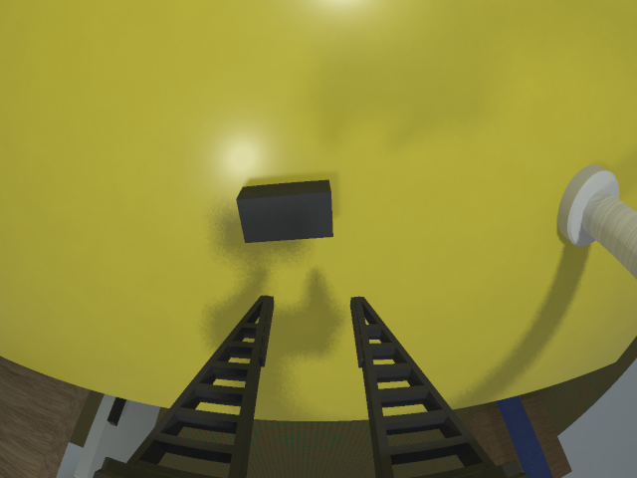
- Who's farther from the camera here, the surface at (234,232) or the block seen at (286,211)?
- The surface at (234,232)
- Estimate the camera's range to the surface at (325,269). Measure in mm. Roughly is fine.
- About 273 millimetres
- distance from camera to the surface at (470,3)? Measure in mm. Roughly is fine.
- About 157 millimetres
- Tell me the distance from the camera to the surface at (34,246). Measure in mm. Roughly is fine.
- About 249 millimetres
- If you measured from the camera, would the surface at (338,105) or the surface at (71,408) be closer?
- The surface at (338,105)
